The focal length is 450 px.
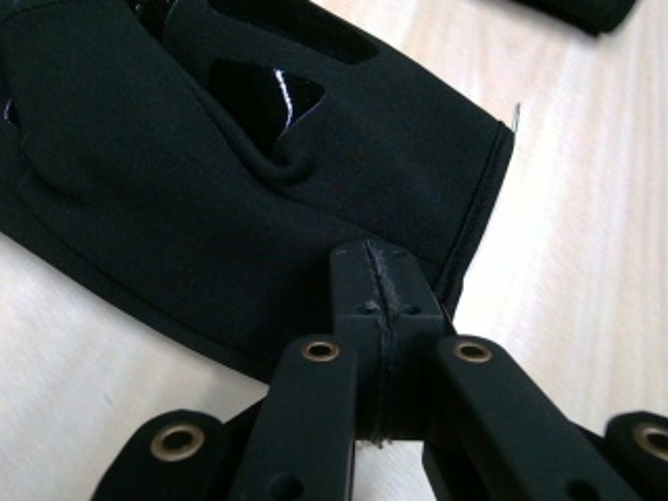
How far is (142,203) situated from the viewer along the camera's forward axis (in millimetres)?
97

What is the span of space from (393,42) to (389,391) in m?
0.116

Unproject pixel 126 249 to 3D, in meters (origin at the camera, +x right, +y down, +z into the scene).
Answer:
(-0.043, 0.000, 0.094)

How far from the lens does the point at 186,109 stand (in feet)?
0.354

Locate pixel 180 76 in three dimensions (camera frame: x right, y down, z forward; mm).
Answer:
(-38, -43, 112)

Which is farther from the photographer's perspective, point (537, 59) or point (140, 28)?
point (537, 59)

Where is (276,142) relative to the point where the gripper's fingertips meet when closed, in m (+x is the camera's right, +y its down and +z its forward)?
(-0.023, -0.035, 0.000)

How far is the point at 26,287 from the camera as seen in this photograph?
104 millimetres

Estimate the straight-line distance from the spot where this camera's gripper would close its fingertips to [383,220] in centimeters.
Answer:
1.6

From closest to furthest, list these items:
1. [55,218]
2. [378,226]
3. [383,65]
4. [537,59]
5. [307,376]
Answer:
[307,376], [55,218], [378,226], [383,65], [537,59]

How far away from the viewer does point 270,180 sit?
4.24 inches

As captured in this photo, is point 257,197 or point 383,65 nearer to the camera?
point 257,197

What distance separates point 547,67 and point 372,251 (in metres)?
0.117

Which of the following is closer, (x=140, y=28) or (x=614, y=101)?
(x=140, y=28)

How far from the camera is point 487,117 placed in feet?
0.466

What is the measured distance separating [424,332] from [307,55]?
0.295 feet

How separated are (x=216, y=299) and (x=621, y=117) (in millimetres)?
158

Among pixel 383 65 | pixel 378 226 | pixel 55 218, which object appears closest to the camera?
pixel 55 218

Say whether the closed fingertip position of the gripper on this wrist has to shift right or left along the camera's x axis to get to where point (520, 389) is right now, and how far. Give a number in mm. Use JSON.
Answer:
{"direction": "right", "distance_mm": 18}

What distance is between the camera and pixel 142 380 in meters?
0.104

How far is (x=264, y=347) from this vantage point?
0.310 feet

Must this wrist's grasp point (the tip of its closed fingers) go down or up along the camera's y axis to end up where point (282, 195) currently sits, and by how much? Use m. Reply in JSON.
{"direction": "up", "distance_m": 0.021}

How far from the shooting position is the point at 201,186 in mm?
99

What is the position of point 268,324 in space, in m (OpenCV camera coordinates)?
(-0.014, 0.016, 0.096)

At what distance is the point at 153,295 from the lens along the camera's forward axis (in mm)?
93

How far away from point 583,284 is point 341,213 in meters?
0.082

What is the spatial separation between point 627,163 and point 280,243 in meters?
0.132
